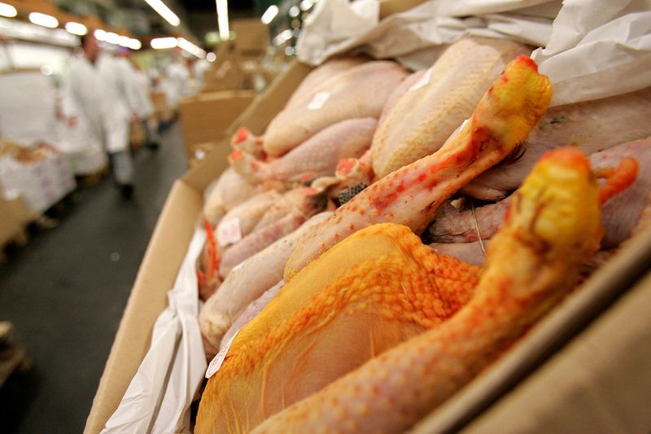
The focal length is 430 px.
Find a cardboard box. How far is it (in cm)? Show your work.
Position in the image: (210, 115)
Edge pixels: (182, 133), (250, 90)
Apparent size = sqrt((250 - 182)^2 + (133 - 90)^2) = 80 px
Real size: about 38.0 cm
Depth = focal length * real size / apparent size = 430 * 38.0 / 80 = 204.2 cm
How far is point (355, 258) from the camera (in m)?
0.49
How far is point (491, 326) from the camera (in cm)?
34.4
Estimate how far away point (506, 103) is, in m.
0.49
